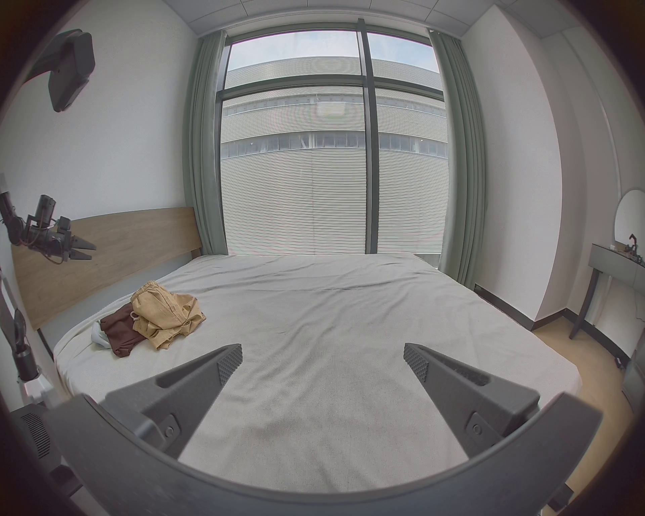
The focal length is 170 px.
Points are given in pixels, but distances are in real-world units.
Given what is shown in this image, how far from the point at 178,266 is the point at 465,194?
2.546 meters

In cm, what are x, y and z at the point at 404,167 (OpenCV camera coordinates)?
(72.7, -79.6, 133.7)

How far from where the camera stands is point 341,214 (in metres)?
1.558

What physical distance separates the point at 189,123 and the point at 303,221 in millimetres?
1494

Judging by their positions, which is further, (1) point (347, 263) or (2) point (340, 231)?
(2) point (340, 231)

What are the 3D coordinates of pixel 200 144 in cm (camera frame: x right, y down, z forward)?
(-109.3, -101.6, 118.0)

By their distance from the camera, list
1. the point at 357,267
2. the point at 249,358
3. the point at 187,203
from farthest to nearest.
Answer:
the point at 187,203, the point at 357,267, the point at 249,358

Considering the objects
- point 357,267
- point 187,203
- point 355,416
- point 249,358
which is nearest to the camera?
point 355,416

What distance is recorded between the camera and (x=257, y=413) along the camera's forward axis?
27.4 cm

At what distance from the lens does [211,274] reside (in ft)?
3.350

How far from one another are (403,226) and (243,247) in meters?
1.522

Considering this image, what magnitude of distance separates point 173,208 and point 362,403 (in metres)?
1.710

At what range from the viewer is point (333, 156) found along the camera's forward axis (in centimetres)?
141.8

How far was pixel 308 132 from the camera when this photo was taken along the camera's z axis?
1.355 metres

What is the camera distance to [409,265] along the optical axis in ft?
3.819

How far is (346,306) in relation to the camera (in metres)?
0.690

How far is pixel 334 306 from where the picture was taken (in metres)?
0.687

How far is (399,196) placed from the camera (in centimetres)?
140.3

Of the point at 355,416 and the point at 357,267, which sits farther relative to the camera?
the point at 357,267

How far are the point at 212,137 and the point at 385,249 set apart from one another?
1881 millimetres

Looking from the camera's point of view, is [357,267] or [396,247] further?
[396,247]

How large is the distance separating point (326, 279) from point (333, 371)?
0.598m

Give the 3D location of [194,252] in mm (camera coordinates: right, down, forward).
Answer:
(-1198, -53, 1408)
